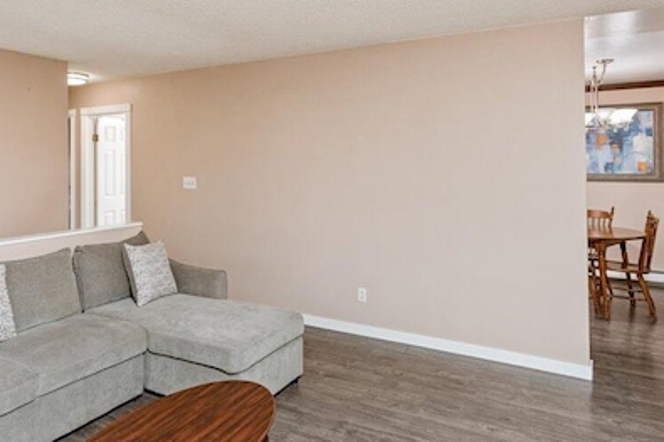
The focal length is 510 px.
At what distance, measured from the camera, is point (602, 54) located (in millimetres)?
5142

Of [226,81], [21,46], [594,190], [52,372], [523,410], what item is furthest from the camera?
[594,190]

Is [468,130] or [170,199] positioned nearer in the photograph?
[468,130]

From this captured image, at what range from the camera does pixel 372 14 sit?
339cm

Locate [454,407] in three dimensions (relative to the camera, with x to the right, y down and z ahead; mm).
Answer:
(715, 1112, 3278)

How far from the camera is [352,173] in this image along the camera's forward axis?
176 inches

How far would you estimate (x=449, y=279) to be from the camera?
4.22m

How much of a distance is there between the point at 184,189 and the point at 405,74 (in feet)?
8.31

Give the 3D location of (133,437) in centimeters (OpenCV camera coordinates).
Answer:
(-77, 84, 195)

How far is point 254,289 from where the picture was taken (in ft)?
16.4

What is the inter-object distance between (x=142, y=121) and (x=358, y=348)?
3.35 m

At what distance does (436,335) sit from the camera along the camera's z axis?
4.29 meters

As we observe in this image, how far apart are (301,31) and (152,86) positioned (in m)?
2.35

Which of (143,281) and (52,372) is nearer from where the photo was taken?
(52,372)

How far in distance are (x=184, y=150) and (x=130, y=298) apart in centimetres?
206

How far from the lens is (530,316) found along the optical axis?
13.1ft

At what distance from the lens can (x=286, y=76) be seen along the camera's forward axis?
467 cm

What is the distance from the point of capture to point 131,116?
5.48 meters

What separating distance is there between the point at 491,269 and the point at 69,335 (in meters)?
2.98

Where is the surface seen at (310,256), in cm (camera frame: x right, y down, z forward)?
(-22, 32, 472)

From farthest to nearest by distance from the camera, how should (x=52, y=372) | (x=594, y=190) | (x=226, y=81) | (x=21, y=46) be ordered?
1. (x=594, y=190)
2. (x=226, y=81)
3. (x=21, y=46)
4. (x=52, y=372)

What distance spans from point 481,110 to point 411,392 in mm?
2105

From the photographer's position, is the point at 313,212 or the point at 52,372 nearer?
the point at 52,372
